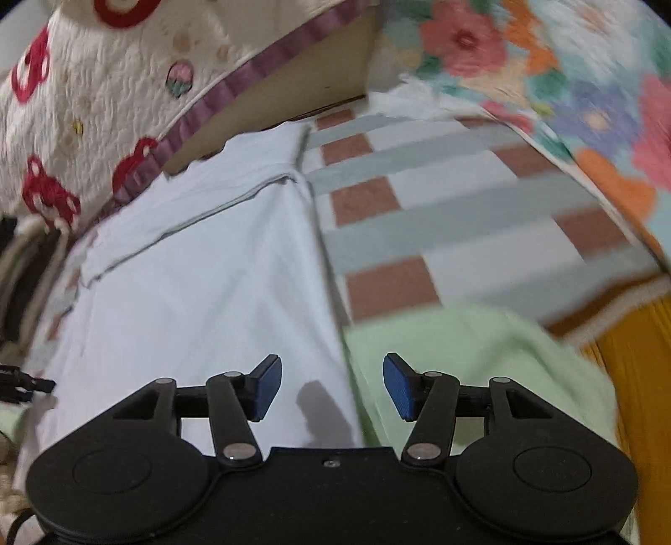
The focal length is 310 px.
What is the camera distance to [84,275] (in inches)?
17.81

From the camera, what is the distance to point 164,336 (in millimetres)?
286

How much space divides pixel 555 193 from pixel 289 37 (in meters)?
0.47

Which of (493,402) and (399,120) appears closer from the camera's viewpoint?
(493,402)

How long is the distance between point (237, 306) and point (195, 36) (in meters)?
0.51

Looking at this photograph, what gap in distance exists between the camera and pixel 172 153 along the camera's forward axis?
560mm

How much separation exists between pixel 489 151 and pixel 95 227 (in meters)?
0.88

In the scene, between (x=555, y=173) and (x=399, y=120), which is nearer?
(x=555, y=173)

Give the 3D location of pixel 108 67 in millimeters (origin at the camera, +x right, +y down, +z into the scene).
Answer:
(-446, -447, 385)

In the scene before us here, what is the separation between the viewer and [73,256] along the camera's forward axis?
0.61 m

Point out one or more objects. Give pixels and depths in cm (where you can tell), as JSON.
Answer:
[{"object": "quilted cream spread", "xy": [97, 97], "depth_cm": 42.5}, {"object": "floral quilt", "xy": [566, 84]}]

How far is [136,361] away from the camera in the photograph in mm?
278

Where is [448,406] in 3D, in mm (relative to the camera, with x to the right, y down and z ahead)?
(32, 31, 75)

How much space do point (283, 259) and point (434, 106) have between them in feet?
1.09

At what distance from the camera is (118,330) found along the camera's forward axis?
0.32 m

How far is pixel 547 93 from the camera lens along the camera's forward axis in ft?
0.96

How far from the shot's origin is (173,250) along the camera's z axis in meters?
0.38

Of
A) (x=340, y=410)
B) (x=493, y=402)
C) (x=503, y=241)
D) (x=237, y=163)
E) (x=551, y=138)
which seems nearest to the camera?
(x=493, y=402)
